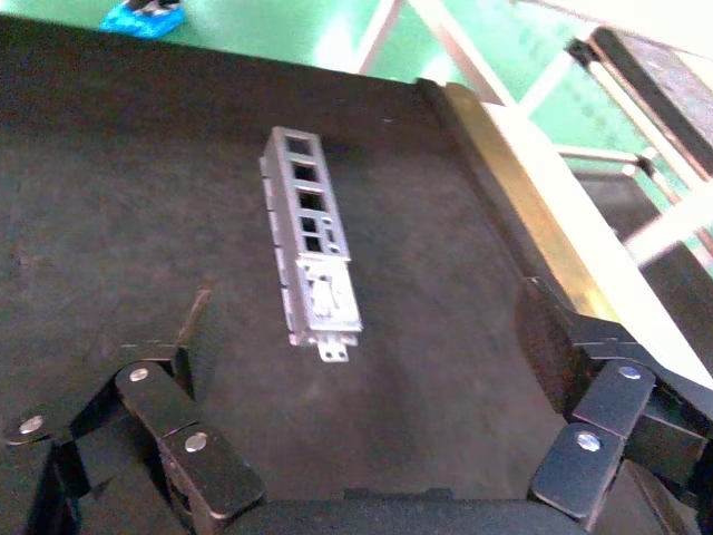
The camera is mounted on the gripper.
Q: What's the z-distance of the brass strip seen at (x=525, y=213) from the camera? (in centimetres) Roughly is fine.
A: Looks like 40 centimetres.
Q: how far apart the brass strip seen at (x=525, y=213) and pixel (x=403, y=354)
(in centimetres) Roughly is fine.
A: Around 18 centimetres.
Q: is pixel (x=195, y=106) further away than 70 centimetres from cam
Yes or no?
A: No
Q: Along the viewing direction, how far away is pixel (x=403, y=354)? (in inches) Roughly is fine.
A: The camera is 11 inches from pixel (x=403, y=354).
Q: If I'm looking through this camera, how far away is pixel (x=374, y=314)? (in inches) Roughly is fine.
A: Approximately 11 inches.
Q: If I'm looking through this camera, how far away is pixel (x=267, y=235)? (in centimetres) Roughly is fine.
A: About 29 centimetres from the camera.
